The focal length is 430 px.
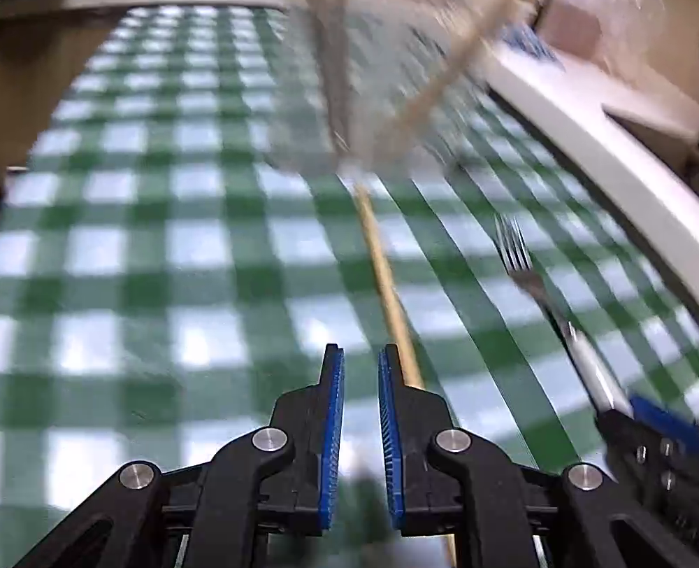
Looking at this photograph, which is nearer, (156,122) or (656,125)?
(156,122)

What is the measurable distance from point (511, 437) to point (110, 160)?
29.4 centimetres

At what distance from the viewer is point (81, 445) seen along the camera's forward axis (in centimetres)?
13.6

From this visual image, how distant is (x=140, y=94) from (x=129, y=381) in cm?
28.3

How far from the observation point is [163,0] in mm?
522

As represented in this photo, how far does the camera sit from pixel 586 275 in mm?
277

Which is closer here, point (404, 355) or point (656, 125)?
point (404, 355)

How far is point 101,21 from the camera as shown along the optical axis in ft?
1.68

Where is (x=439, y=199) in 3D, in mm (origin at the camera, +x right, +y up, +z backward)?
(65, 60, -301)

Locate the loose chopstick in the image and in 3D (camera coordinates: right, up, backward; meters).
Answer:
(386, 277), at (0.020, 0.004, -0.229)

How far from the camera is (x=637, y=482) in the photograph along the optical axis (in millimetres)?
146

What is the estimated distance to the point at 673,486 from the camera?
4.60 inches

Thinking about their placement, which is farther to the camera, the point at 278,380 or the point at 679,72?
the point at 679,72

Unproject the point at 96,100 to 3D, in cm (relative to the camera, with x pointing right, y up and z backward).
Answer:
(-22.7, 15.7, -30.7)

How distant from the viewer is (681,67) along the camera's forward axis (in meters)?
0.65

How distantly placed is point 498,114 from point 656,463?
1.419ft

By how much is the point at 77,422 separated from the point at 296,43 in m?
0.23

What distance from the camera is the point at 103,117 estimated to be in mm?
291
